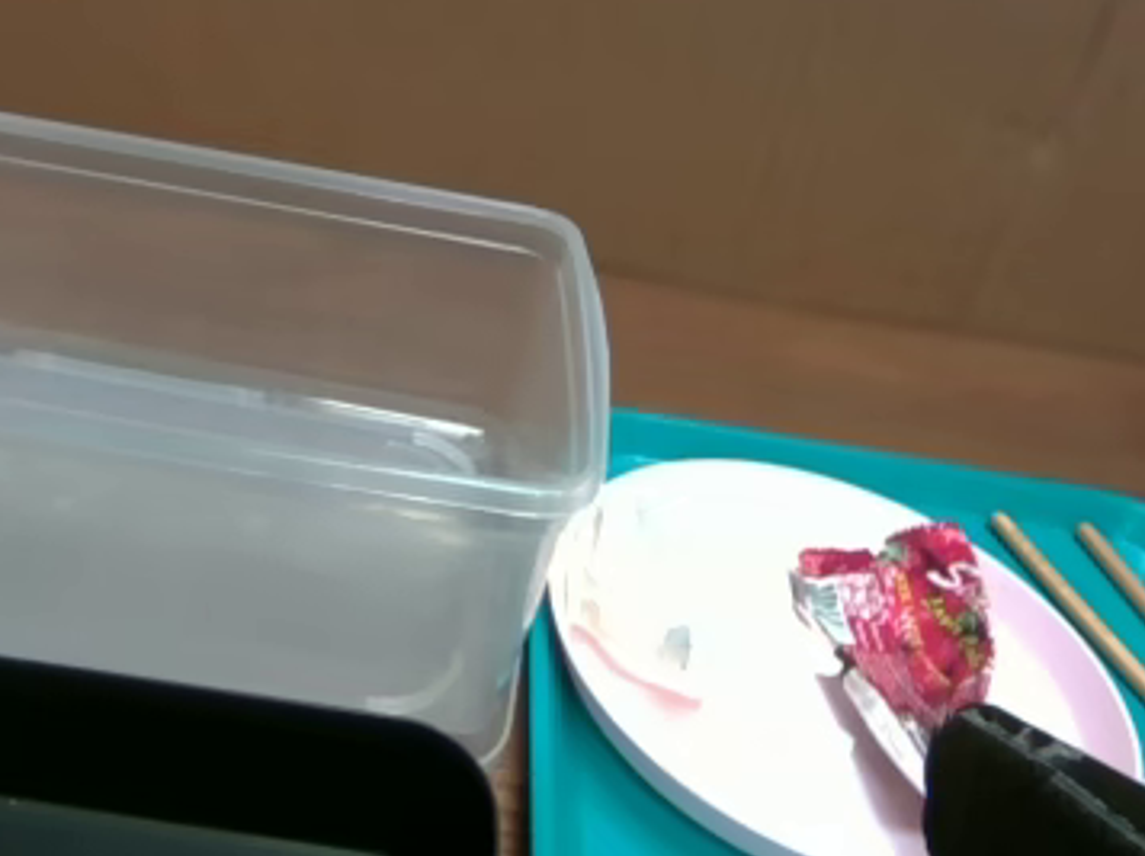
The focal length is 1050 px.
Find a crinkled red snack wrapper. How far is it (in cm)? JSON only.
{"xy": [899, 601], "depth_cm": 34.1}
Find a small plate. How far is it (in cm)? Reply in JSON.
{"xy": [748, 745], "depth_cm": 31.3}
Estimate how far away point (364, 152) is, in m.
0.60
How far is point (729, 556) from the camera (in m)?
0.39
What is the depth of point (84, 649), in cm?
28.4
